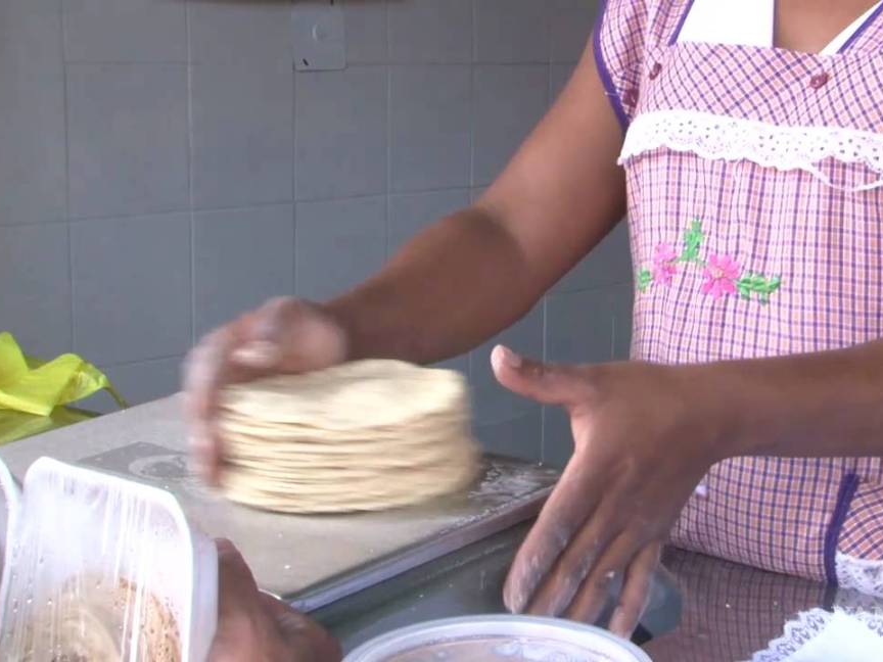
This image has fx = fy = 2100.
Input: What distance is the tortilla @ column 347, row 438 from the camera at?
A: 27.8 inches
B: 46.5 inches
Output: B
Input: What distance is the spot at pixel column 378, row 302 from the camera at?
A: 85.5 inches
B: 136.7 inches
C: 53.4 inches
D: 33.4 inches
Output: C
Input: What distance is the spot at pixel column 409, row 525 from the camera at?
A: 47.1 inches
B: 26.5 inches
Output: A
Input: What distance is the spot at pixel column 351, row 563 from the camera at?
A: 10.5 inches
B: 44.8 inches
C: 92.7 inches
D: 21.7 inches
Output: B
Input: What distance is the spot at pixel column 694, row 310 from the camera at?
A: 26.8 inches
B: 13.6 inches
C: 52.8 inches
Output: C
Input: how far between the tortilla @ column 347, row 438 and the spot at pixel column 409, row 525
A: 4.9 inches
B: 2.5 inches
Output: B
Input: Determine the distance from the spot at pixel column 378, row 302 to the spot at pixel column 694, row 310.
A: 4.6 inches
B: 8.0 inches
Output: B
